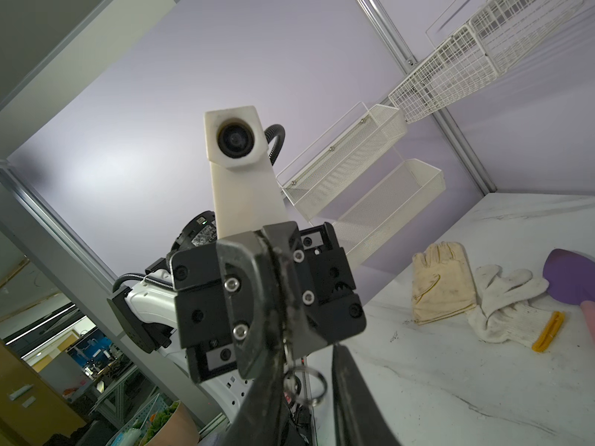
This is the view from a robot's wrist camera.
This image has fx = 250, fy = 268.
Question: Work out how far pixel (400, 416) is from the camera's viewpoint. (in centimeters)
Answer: roughly 42.1 cm

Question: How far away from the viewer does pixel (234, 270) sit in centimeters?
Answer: roughly 12.7 cm

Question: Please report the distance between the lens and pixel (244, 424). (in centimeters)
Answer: roughly 6.2 cm

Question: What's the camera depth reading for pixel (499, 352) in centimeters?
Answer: roughly 38.4 cm

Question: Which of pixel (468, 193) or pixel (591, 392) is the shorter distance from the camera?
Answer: pixel (591, 392)

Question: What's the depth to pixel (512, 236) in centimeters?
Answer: roughly 53.5 cm

